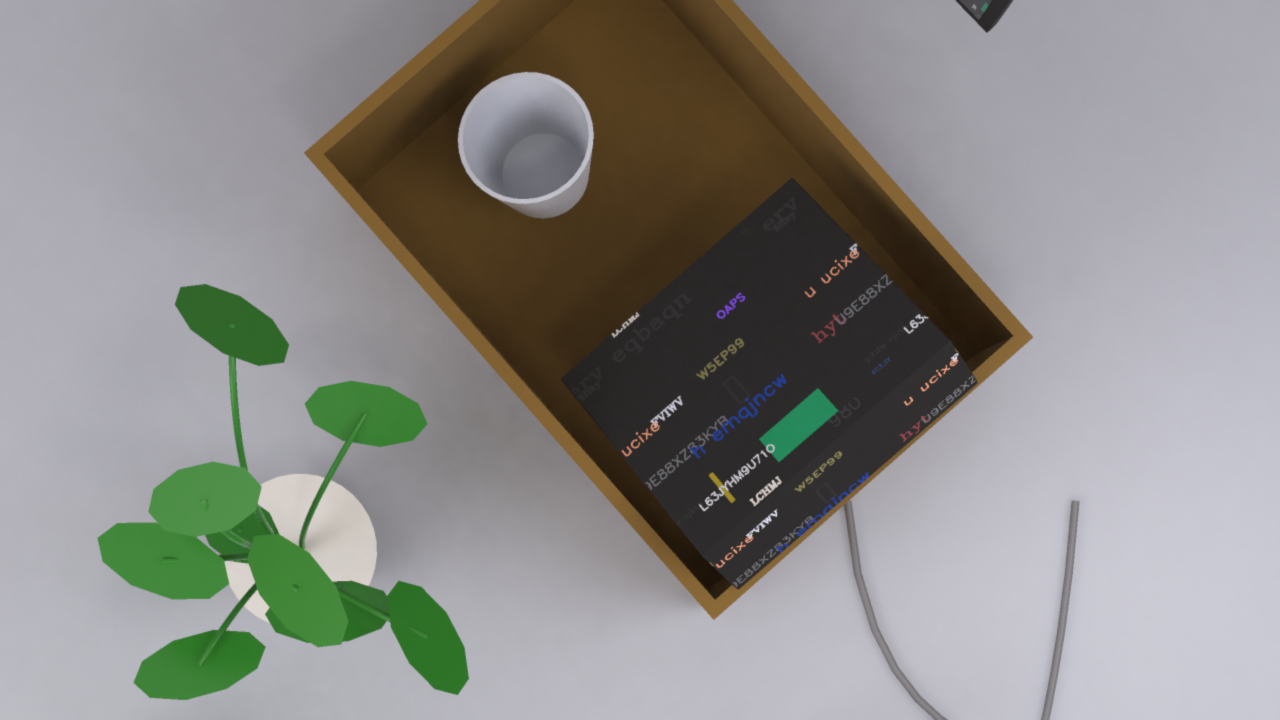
Given 75 cm, is the spot at pixel (1220, 501) nearer the camera than that? True or false?
=> False
Given 200 cm, is the cup at pixel (528, 143) nearer the camera than that? True or false?
=> True
Given 300 cm, is the spot at pixel (647, 448) nearer the camera than that? True or false?
=> True
Given 400 cm, is the spot at pixel (22, 627) nearer the camera than that? True or false?
=> True
Given 90 cm, is the box at pixel (768, 382) nearer the camera than that? True or false?
=> False
Given 100 cm, is the spot at pixel (760, 149) nearer the camera than that? True or false?
=> False
Find the distance between the spot at pixel (305, 554) and the camera. No need to be exact.
=> Roughly 136 cm
Depth of the spot at pixel (643, 112) from the viewer? No need to be exact.
=> Roughly 164 cm
